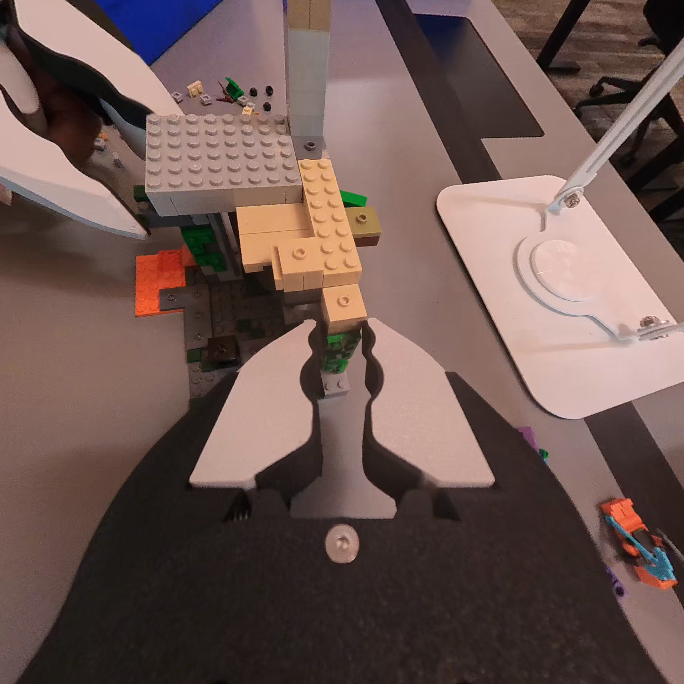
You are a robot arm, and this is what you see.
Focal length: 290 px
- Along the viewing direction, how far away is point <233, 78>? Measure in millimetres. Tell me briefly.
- Point <233, 78> sits about 302 mm away.
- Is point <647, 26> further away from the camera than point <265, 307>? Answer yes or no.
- yes
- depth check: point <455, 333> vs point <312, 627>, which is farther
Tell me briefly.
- I think point <455, 333>.
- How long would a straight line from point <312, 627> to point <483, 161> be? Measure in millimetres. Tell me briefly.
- I'd say 382 mm.
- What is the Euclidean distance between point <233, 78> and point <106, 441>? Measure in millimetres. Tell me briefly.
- I get 362 mm.
